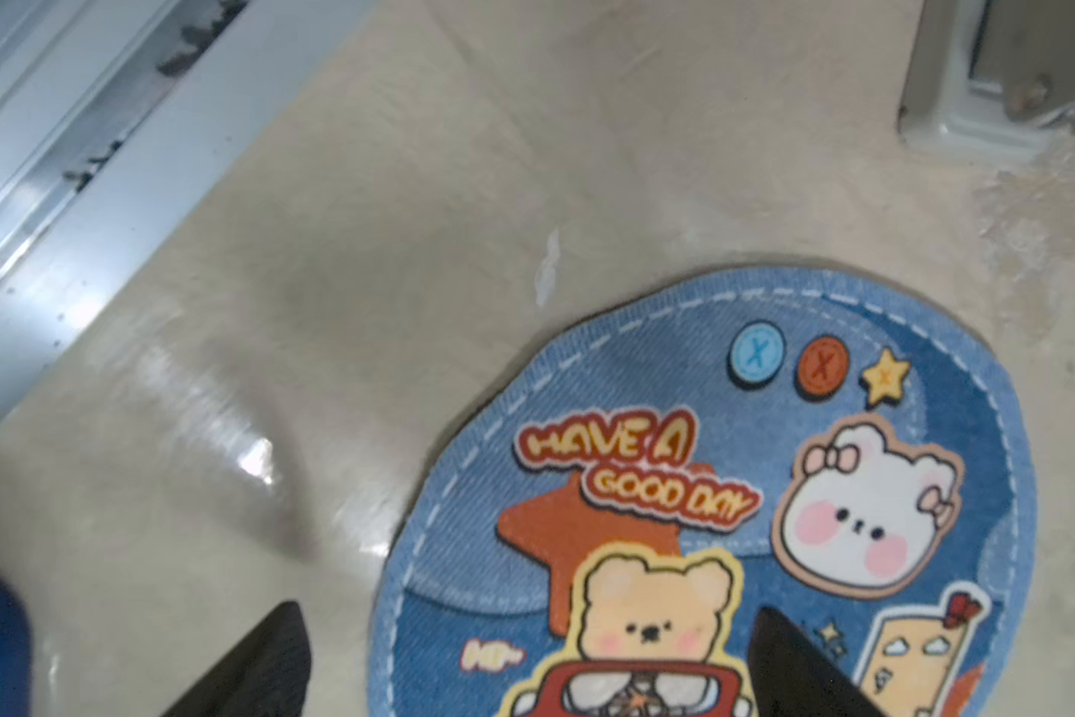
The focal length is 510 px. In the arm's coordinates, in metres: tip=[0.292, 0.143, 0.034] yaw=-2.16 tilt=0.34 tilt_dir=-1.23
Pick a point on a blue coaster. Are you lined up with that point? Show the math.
Blue coaster: pixel (703, 526)
Spot straight below the gripper: (532, 567)
Gap right in the image ≈ 0.041 m
Gap up in the image ≈ 0.005 m
Image right, in the arm's axes = (cos(yaw), sin(yaw)) = (cos(-2.16), sin(-2.16)) = (-0.556, -0.831)
Image up, in the arm's axes = (-sin(yaw), cos(yaw)) = (0.831, -0.556)
Move = gap right × image right + gap up × image up = 0.041 × (-0.556, -0.831) + 0.005 × (0.831, -0.556) = (-0.019, -0.037) m
New position = tip + move = (0.292, 0.143) + (-0.019, -0.037) = (0.273, 0.106) m
Distance to move = √((-0.019)² + (-0.037)²) = 0.042 m
Lined up (within 0.02 m)? 0.042 ≥ 0.02, so no
